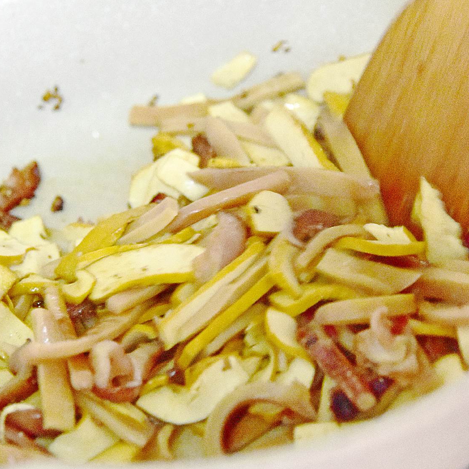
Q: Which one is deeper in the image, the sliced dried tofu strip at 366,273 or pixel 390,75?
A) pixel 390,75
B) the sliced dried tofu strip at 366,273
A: A) pixel 390,75
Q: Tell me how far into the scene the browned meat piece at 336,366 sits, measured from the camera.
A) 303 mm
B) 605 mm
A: A) 303 mm
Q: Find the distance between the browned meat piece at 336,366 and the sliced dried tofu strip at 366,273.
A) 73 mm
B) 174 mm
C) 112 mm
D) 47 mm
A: D) 47 mm
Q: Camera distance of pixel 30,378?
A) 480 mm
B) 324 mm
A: B) 324 mm
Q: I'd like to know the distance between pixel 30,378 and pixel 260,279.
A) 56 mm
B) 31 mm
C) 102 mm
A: C) 102 mm
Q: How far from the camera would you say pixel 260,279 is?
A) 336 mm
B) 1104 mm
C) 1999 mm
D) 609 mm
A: A) 336 mm
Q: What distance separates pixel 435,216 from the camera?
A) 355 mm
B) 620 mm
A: A) 355 mm
